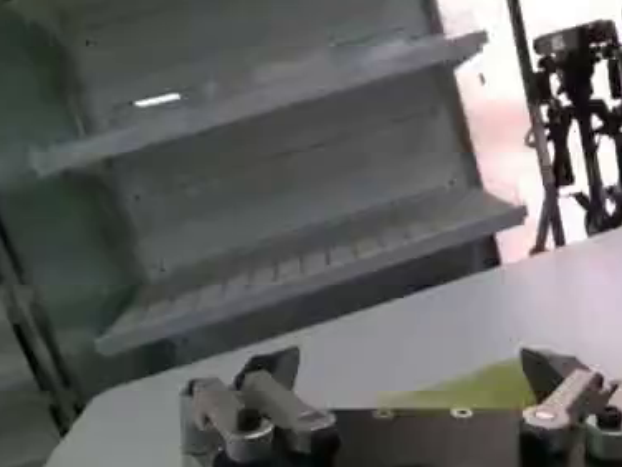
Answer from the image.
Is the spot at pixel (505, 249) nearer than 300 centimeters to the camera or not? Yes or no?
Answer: yes
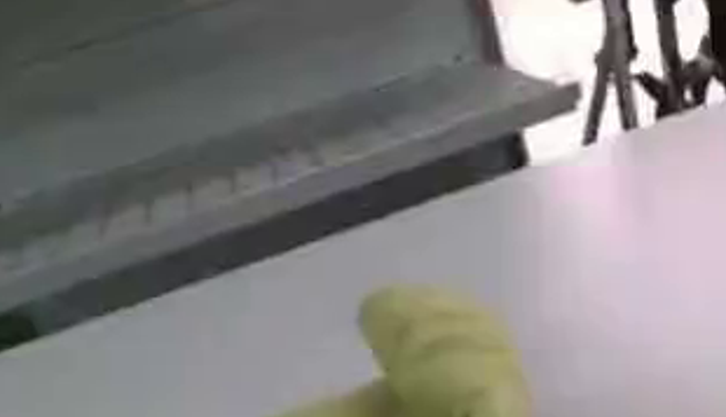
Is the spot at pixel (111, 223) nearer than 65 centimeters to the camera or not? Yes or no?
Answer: no
